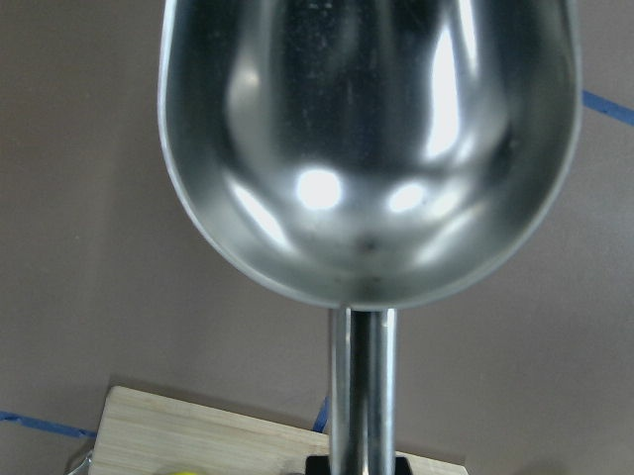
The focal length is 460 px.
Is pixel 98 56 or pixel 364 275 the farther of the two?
pixel 98 56

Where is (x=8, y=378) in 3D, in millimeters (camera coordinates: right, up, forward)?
(-254, -117, 374)

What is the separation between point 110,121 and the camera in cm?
32.1

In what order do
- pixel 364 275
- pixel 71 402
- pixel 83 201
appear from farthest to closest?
pixel 71 402
pixel 83 201
pixel 364 275

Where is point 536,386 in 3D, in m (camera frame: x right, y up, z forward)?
(0.201, -0.139, 0.421)

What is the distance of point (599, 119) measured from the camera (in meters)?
0.35

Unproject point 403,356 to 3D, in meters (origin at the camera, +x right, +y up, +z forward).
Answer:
(0.075, -0.106, 0.400)

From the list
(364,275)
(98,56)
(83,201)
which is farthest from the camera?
(83,201)

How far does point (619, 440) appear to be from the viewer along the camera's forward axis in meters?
0.45

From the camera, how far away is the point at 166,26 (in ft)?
0.43

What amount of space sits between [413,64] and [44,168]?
296 mm

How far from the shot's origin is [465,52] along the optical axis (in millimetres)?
134

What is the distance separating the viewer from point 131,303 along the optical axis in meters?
0.36

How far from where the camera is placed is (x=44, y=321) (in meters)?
0.36

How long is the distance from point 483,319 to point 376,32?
32.0cm

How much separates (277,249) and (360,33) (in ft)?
0.22

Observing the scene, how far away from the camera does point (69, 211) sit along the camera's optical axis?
33.7 centimetres

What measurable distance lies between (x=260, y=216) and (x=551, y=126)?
0.286 ft

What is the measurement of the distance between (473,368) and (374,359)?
34.0cm

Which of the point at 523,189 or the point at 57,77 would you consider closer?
the point at 523,189

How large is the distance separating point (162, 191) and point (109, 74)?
0.09 m

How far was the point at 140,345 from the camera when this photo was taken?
0.38 meters
